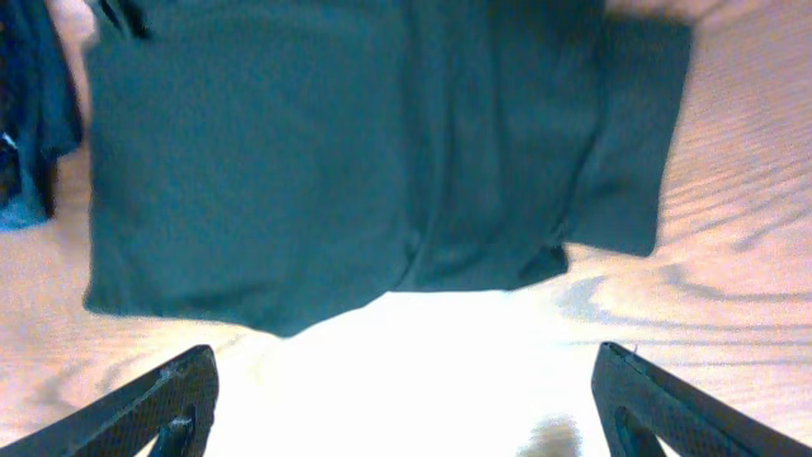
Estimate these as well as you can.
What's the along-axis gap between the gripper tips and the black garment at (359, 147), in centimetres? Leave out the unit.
32.2
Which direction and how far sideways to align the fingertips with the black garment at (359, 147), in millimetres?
left 43
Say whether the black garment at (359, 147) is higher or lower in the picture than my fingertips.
higher
